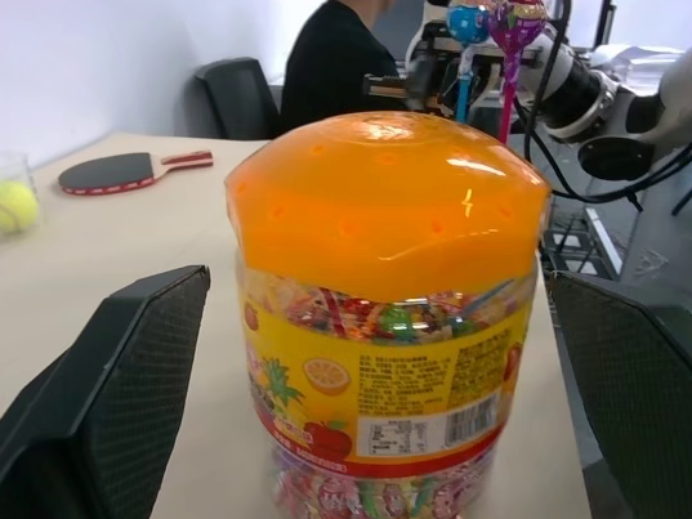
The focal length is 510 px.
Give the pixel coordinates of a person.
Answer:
(342, 41)

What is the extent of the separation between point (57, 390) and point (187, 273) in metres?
0.035

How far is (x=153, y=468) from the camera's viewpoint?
0.242 ft

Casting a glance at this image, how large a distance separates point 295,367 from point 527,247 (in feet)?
0.301

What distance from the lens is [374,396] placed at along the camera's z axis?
178mm

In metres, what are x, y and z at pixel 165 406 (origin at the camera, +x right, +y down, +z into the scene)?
(-0.028, 0.023, 0.078)

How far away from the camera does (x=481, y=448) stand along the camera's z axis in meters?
0.214

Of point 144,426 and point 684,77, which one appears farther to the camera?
point 684,77

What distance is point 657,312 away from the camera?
0.240 feet

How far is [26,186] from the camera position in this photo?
0.558 meters

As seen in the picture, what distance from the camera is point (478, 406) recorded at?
0.195m

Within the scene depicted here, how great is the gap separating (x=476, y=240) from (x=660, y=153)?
38.4cm

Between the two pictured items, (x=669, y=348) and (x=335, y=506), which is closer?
(x=669, y=348)

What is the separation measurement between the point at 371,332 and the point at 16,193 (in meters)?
0.535

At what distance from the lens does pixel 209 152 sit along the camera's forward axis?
808 millimetres

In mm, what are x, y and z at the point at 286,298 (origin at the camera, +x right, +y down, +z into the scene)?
(-20, 13, 175)

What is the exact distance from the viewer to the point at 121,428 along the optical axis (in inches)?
2.55

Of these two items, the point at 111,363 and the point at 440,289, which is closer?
the point at 111,363
